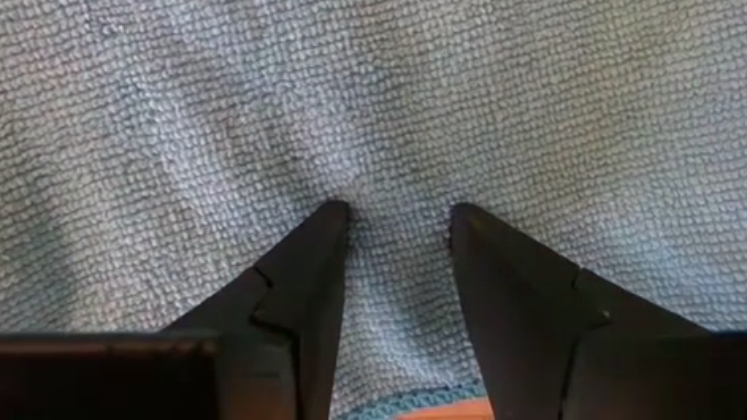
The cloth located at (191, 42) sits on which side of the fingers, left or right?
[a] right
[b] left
[b] left

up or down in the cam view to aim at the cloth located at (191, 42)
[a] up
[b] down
[a] up

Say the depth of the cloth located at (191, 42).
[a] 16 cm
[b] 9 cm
[b] 9 cm

